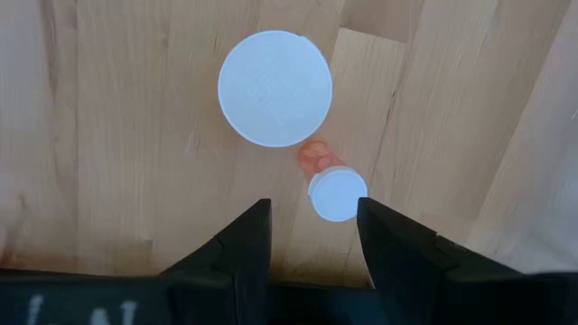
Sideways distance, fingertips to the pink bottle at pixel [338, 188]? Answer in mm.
I'd say 11 mm right.
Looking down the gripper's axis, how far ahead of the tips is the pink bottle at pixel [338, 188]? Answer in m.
0.023 m forward.
